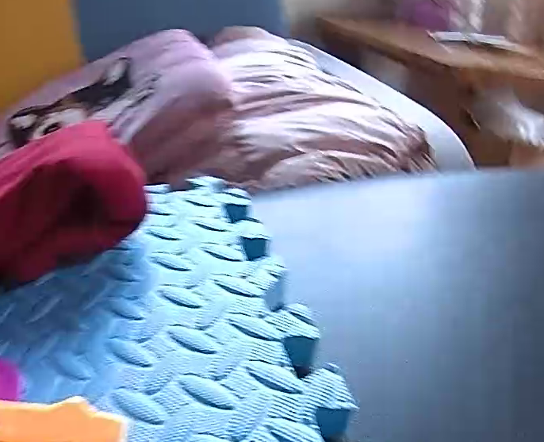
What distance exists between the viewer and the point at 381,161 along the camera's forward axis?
1.539ft

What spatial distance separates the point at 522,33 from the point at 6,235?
145.1 cm

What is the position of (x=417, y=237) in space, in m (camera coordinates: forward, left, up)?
(0.341, -0.104, -0.008)

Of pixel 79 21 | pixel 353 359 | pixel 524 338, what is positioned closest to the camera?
pixel 353 359

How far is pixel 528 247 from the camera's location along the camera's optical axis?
1.131 ft

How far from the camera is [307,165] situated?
44.8cm

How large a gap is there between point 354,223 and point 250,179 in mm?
140

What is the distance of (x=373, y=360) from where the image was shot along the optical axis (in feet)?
0.772

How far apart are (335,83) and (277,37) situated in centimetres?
29.8

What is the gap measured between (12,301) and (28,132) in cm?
44.4

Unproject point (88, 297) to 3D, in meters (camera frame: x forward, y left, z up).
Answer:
(0.263, 0.105, -0.041)

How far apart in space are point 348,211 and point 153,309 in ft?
0.579

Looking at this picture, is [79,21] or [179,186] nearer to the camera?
[179,186]

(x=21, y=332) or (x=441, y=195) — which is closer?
(x=21, y=332)

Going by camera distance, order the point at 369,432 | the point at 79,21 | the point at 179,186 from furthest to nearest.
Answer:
the point at 79,21, the point at 179,186, the point at 369,432

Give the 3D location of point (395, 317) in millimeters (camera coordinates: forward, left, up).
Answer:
(266, -70, -52)

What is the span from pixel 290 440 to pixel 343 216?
20.7 centimetres

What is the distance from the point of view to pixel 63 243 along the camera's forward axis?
0.881 ft

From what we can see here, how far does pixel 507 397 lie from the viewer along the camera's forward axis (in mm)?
219

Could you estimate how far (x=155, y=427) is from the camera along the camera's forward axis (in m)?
0.188

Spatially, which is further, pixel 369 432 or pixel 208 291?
pixel 208 291

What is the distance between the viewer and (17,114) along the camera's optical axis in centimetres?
67.6

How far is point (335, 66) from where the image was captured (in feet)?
2.538
